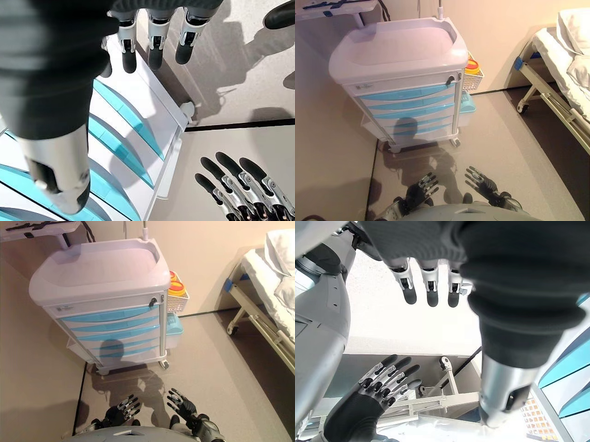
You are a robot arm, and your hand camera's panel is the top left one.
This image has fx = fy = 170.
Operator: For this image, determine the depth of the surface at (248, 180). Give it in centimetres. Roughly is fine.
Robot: 21 cm.
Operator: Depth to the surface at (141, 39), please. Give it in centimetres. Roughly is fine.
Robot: 80 cm.
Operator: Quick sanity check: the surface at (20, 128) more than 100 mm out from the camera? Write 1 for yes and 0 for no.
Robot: 0
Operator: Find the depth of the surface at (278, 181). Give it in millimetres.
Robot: 661 mm.
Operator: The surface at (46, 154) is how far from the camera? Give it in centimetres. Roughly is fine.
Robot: 6 cm.
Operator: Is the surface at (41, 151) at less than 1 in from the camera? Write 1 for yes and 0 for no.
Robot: 0
